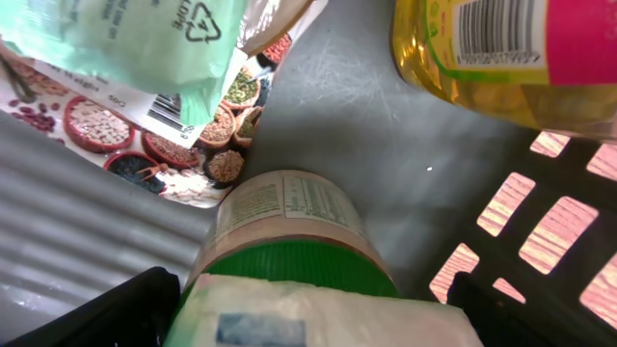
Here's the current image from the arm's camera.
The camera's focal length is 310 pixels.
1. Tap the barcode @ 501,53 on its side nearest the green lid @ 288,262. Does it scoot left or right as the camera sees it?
Right.
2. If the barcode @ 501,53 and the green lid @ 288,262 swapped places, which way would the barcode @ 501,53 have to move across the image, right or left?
Left.
